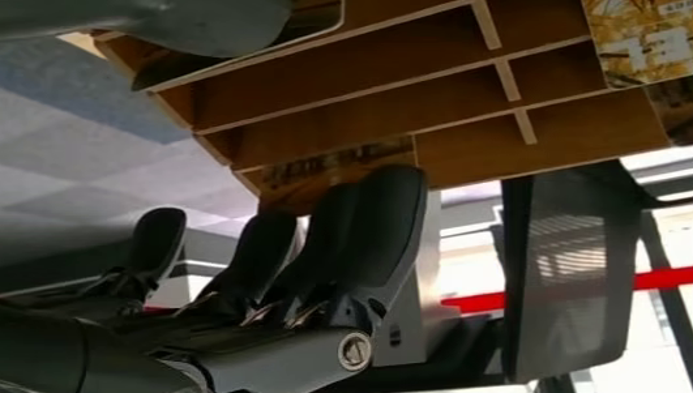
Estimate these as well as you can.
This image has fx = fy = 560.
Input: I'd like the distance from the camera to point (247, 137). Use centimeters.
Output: 21.3 cm.
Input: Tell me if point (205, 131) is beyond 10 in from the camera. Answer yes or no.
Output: No.
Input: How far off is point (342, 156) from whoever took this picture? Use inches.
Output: 8.3 in.
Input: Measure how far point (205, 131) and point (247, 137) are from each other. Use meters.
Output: 0.020 m.
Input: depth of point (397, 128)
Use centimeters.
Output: 21.1 cm.
